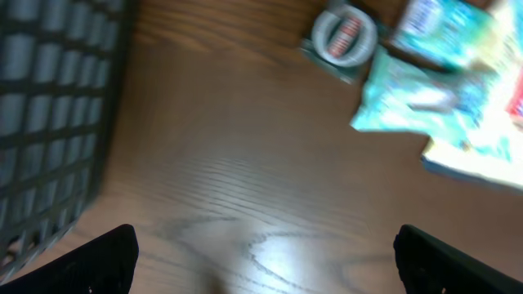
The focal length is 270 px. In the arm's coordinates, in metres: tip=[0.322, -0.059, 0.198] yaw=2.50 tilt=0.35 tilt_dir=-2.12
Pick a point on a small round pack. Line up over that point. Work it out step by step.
Small round pack: at (345, 34)
Going straight down, the gripper lands at: (268, 157)
Error right in the picture ≈ 0.073 m
Error up in the picture ≈ 0.126 m
Picture right, in the arm's axes = (cos(yaw), sin(yaw)) = (cos(2.50), sin(2.50)) = (-0.801, 0.598)
Picture up, in the arm's axes = (-sin(yaw), cos(yaw)) = (-0.598, -0.801)
Move = error right × picture right + error up × picture up = 0.073 × (-0.801, 0.598) + 0.126 × (-0.598, -0.801) = (-0.134, -0.057) m
Goal = tip + move = (0.322, -0.059) + (-0.134, -0.057) = (0.188, -0.116) m
Length of the move = √((-0.134)² + (-0.057)²) = 0.146 m
Lined up already (within 0.02 m)? 0.146 ≥ 0.02, so no
